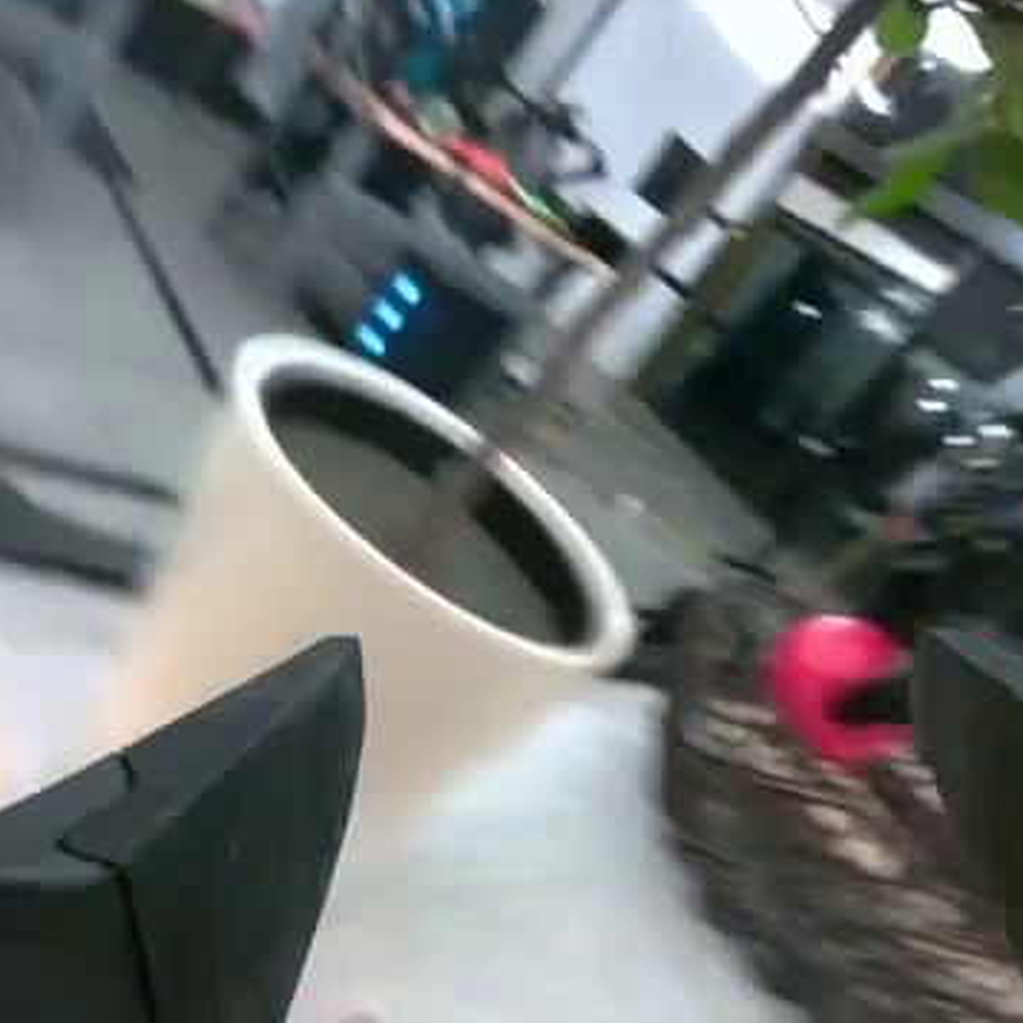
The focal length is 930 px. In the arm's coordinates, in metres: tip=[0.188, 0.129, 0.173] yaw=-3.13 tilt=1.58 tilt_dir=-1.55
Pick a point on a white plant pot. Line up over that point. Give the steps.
White plant pot: at (274, 579)
Spot straight below the gripper: below the picture
Offset right in the picture ≈ -0.040 m
Offset up in the picture ≈ 0.107 m
Picture right, in the arm's axes = (cos(yaw), sin(yaw)) = (cos(-3.13), sin(-3.13)) = (-1.000, -0.012)
Picture up, in the arm's axes = (-sin(yaw), cos(yaw)) = (0.012, -1.000)
Move = offset right × picture right + offset up × picture up = -0.040 × (-1.000, -0.012) + 0.107 × (0.012, -1.000) = (0.041, -0.107) m
Goal = tip + move = (0.188, 0.129) + (0.041, -0.107) = (0.229, 0.022) m
Length of the move = √(0.041² + (-0.107)²) = 0.115 m
Lined up to begin with (within 0.02 m)? 0.115 ≥ 0.02, so no
